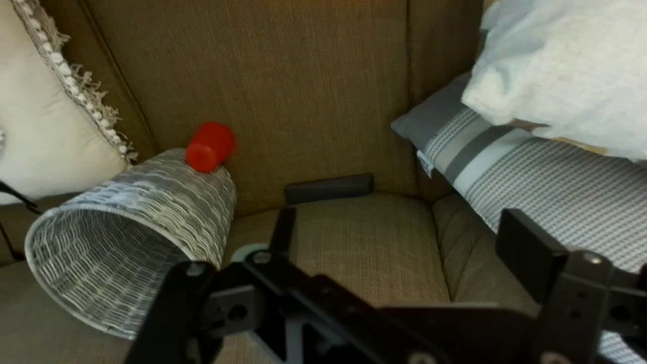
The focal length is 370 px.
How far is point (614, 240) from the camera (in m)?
0.446
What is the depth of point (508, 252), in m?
0.152
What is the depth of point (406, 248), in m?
0.675
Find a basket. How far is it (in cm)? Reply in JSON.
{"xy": [149, 221], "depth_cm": 50.4}
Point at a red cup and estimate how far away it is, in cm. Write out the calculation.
Location: (210, 148)
Endpoints: (197, 171), (224, 124)
Span in pixels = sqrt((224 - 197)**2 + (171 - 124)**2) = 54 px
Real span ~ 10.3 cm
Depth = focal length * real span / span in pixels = 370 * 10.3 / 54 = 70.6 cm
